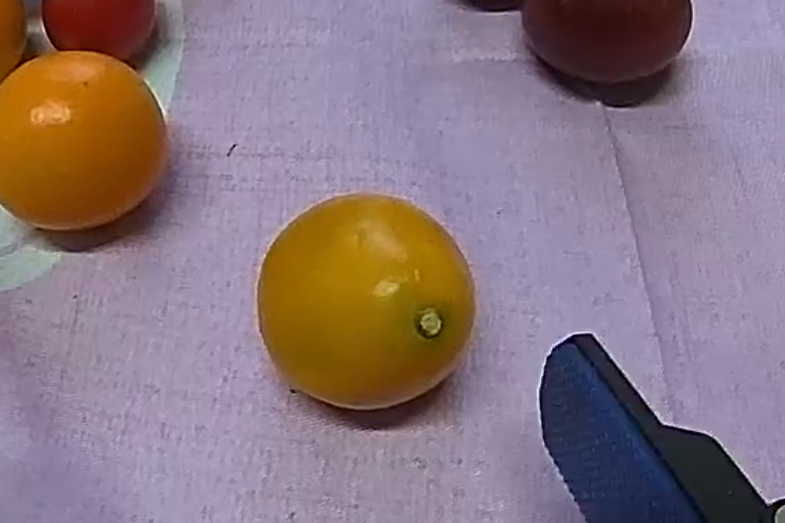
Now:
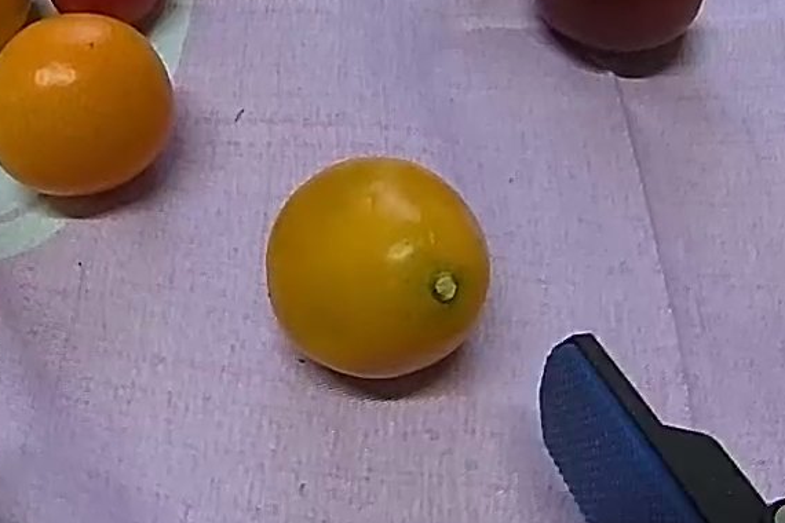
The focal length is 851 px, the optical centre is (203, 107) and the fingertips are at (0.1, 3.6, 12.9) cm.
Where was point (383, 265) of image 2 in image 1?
[371, 301]
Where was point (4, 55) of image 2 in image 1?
[1, 92]
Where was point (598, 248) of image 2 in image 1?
[584, 278]
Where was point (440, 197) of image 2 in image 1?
[426, 233]
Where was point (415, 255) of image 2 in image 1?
[401, 291]
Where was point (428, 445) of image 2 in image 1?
[416, 473]
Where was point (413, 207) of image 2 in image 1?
[400, 244]
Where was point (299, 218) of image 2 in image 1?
[289, 252]
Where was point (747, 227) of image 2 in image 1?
[733, 256]
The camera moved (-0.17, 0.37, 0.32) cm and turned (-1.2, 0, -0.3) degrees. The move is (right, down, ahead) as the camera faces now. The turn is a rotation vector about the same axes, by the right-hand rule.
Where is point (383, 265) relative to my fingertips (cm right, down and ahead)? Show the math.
In image 1: (371, 301)
Lens distortion: too large to triangulate
Depth ≈ 12.5 cm
Right of the camera = (x − centre x) × depth ÷ focal length = (383 − 203) × 12.5 ÷ 851 = 2.6 cm
Down from the camera = (y − centre y) × depth ÷ focal length = (265 − 107) × 12.5 ÷ 851 = 2.3 cm
From the fingertips = (right, down, depth) − fingertips = (2.6, 2.3, 12.5) − (0.1, 3.6, 12.9) = (2.5, -1.3, -0.4) cm
Between the fingers? maybe
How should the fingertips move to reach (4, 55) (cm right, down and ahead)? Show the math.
In image 1: (1, 92)
Lens distortion: small
Without the rotation = (1, 92) rotated by (1.2, 0, 0.3) degrees = (1, 73)
Shift in y = 73 − 55 = 18 px
Pixels from centre = 73 − 107 = -34 px
Depth = (focal length × move down − pixels from centre × move ahead) ÷ shift = (851 × 0.37 − (-34) × 0.32) ÷ 18 = (314.87 − (-10.88)) ÷ 18 = 325.75 ÷ 18 = 18.1 cm
Right of the camera = (x − centre x) × depth ÷ focal length = (4 − 203) × 18.1 ÷ 851 = -4.2 cm
Down from the camera = (y − centre y) × depth ÷ focal length = (55 − 107) × 18.1 ÷ 851 = -1.1 cm
From the fingertips = (right, down, depth) − fingertips = (-4.2, -1.1, 18.1) − (0.1, 3.6, 12.9) = (-4.3, -4.7, 5.2) cm
Between the fingers? no
